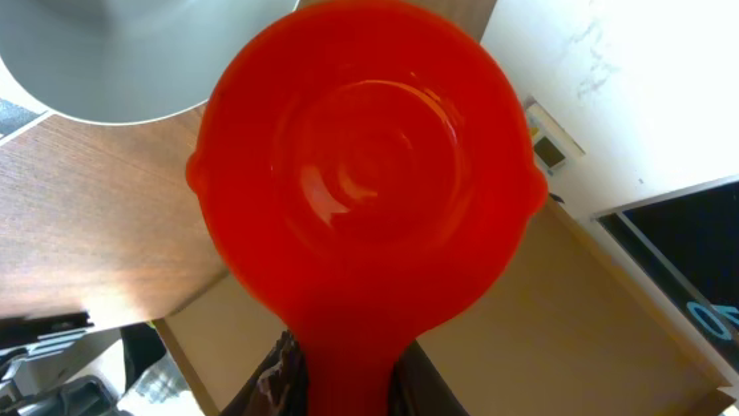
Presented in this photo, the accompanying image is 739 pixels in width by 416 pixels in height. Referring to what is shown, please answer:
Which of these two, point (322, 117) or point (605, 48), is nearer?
point (322, 117)

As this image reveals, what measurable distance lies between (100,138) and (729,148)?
0.62 meters

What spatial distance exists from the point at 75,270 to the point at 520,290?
78.2 centimetres

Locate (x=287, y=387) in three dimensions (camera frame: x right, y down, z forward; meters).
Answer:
(-0.013, 0.028, 0.067)

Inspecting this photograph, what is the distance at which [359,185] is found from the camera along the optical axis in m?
0.09

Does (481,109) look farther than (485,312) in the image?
No

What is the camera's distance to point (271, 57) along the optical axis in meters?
0.08

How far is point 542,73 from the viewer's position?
0.67 meters

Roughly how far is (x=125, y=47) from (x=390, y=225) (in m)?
0.18

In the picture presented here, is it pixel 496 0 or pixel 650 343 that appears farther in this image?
pixel 650 343

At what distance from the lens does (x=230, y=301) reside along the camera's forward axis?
90.7 cm

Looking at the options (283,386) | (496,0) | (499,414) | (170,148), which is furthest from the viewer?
(499,414)

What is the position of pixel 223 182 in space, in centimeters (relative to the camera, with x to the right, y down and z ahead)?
(-2.8, -0.5, 8.3)

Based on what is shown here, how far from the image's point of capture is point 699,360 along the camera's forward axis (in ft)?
2.82

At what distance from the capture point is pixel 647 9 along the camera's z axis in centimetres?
44.6

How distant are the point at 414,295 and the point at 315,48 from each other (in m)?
0.05

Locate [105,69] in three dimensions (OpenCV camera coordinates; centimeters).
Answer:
(-11.8, -6.2, 18.7)

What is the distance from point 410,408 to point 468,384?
893mm

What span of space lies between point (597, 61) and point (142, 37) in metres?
0.55

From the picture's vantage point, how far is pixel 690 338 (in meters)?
0.89

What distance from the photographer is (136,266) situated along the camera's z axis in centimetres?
55.5

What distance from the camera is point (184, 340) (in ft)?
2.96

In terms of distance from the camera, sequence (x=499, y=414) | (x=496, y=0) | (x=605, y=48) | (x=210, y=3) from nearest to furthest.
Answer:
(x=210, y=3) → (x=605, y=48) → (x=496, y=0) → (x=499, y=414)
